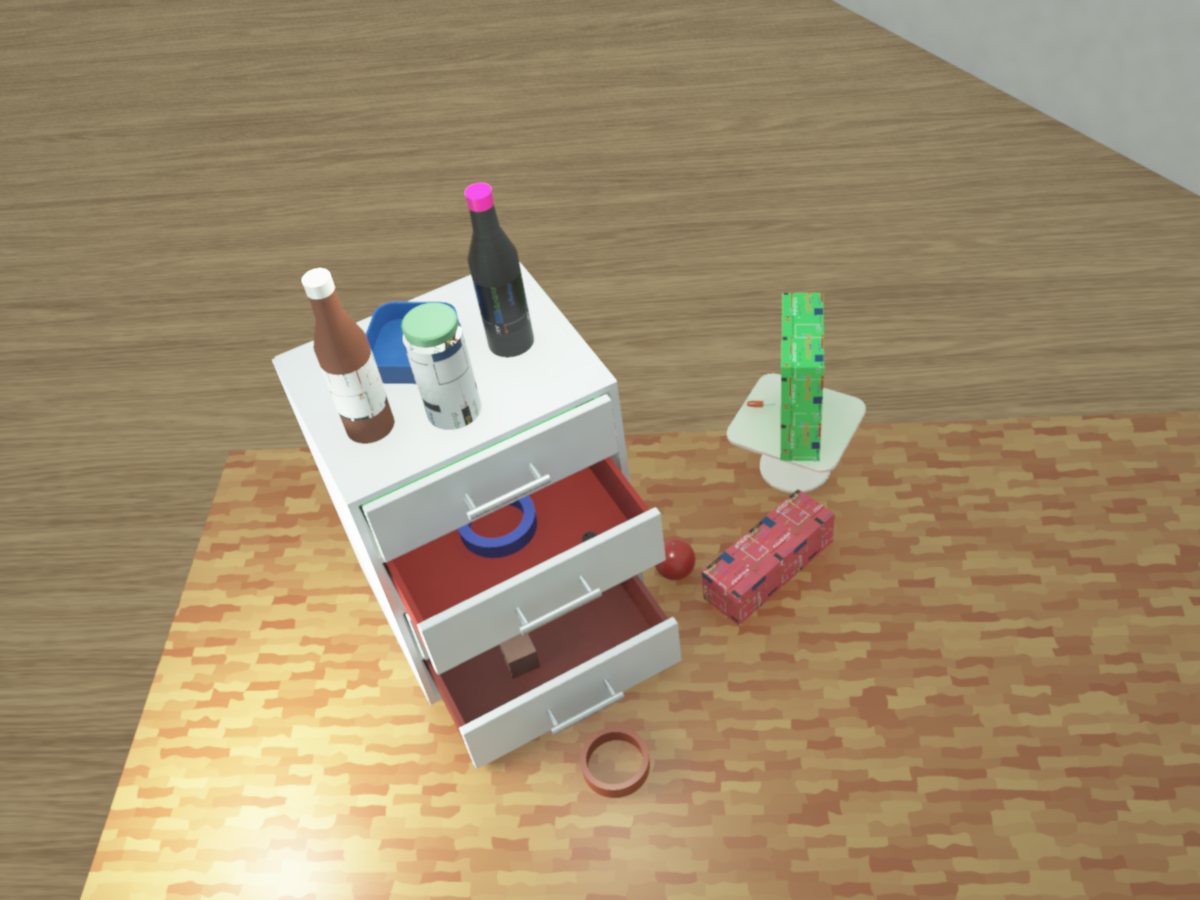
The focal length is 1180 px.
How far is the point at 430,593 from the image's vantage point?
4.989 feet

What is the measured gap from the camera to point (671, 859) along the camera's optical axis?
1.494m

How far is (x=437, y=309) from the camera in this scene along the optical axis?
132.5 centimetres

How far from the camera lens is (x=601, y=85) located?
4.099 metres

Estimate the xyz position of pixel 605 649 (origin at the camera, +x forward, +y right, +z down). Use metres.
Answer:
(1.696, 0.008, 0.286)

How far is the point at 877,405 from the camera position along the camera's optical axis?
2.966 meters

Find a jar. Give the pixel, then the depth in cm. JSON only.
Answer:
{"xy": [441, 366], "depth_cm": 132.3}

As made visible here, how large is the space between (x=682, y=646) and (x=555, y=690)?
22.9 cm

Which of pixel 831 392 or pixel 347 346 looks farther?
pixel 831 392

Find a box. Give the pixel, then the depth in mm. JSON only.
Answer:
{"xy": [767, 556], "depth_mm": 1705}

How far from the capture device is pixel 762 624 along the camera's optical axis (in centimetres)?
171.1

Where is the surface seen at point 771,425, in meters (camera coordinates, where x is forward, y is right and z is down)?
(1.816, 0.263, -0.038)

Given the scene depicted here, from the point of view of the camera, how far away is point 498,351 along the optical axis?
1477 mm

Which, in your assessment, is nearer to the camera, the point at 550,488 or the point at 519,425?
the point at 519,425

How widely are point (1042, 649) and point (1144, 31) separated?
2346 mm

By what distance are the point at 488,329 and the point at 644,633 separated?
46.4cm

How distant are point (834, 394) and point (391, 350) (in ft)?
2.353

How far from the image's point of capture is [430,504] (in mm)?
1395

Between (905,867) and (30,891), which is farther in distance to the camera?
(30,891)
